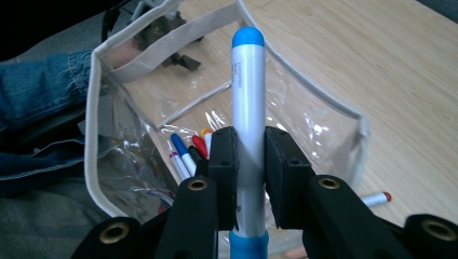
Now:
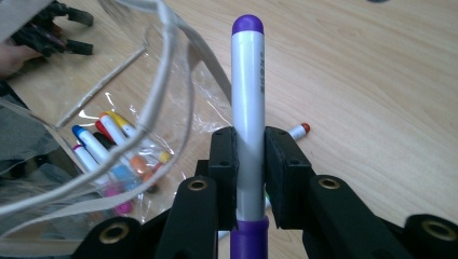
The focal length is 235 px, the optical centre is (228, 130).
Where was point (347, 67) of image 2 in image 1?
[436, 148]
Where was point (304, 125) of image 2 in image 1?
[386, 194]
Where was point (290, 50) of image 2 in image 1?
[381, 116]
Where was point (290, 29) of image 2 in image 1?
[384, 96]
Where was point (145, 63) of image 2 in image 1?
hidden
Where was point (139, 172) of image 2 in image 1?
hidden
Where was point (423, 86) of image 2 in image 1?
out of view
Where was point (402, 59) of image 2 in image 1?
out of view
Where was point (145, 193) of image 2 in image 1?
hidden
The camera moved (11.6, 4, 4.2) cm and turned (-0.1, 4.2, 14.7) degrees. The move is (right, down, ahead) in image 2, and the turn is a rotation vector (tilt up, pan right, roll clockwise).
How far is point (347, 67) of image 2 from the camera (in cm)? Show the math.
Match in image 1: (436, 148)
Lens distortion: small
With the camera's turn undone = (436, 148) rotated by (0.1, -4.2, -14.7) degrees = (405, 98)
Parallax in x = 405 - 347 = 58 px
Pixels from centre = 405 - 228 = 177 px
Depth = (focal length * move right - pixels from centre * move ahead) / parallax = (235 * 11.6 - 177 * 4.2) / 58 = (2726 - 743.4) / 58 = 1982.6 / 58 = 34.2 cm
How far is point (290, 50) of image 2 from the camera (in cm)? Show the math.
Match in image 1: (381, 116)
Lens distortion: small
With the camera's turn undone = (381, 116) rotated by (0.1, -4.2, -14.7) degrees = (350, 82)
Parallax in x = 350 - 290 = 60 px
Pixels from centre = 350 - 228 = 122 px
Depth = (focal length * move right - pixels from centre * move ahead) / parallax = (235 * 11.6 - 122 * 4.2) / 60 = (2726 - 512.4) / 60 = 2213.6 / 60 = 36.9 cm
